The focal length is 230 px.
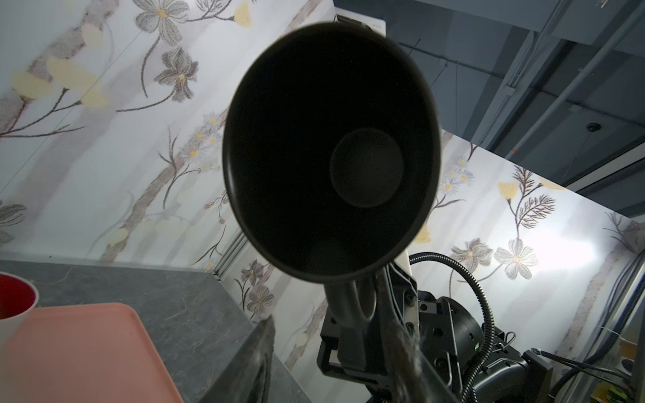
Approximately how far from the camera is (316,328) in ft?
2.511

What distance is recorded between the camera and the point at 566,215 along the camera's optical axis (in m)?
0.676

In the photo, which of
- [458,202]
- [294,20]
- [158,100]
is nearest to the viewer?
[158,100]

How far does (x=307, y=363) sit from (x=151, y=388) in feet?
1.555

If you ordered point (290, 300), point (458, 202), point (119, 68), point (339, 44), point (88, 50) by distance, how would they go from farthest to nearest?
point (290, 300) > point (458, 202) > point (119, 68) > point (88, 50) > point (339, 44)

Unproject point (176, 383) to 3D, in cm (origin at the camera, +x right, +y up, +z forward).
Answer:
(-28.8, -32.3, 42.1)

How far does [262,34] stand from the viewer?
1.990 feet

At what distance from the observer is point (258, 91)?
0.309ft

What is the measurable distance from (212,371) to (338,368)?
481 mm

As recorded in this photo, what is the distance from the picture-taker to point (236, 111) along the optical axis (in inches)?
3.53

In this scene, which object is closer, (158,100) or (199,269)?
(158,100)

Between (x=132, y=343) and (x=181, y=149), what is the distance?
1.357 ft

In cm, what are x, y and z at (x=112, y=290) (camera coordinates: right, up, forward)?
(-47.5, -18.7, 48.8)

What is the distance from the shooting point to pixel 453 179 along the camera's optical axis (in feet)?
2.611

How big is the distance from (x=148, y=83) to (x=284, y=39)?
0.565m

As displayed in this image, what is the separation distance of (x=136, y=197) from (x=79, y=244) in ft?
0.468

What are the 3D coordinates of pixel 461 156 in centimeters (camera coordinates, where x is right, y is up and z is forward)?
(47.2, 14.4, 81.2)

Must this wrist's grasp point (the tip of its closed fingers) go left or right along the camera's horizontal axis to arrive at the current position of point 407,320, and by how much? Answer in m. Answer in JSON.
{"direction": "right", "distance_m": 0.055}

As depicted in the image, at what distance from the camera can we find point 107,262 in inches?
22.58

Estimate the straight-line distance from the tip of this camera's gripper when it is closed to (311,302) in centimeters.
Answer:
76.4

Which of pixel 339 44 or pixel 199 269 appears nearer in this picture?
pixel 339 44

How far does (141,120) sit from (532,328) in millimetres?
1102

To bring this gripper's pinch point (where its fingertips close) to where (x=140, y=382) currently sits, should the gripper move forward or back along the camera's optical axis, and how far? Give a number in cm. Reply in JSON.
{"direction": "forward", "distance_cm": 28.4}

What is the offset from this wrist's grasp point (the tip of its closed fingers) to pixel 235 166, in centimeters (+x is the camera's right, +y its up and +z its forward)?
(-3.9, 6.4, 0.1)

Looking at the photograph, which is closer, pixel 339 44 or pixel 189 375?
pixel 339 44

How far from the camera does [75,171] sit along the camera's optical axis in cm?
45.1

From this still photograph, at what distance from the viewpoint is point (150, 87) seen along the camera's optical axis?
18.91 inches
